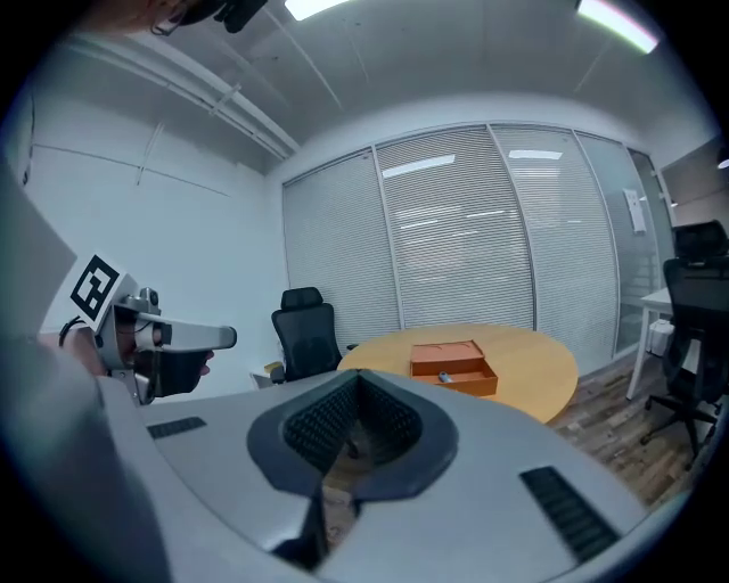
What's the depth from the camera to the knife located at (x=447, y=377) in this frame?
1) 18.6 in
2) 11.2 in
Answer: 1) 18.6 in
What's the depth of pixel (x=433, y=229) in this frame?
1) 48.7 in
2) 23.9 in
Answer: 1) 48.7 in
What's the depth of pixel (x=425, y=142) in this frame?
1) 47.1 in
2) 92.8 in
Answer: 1) 47.1 in
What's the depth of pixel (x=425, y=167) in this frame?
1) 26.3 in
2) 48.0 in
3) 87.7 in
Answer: 2) 48.0 in
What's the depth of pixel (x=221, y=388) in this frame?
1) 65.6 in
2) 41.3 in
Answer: 2) 41.3 in
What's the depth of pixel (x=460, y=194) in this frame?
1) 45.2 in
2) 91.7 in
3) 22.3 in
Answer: 1) 45.2 in
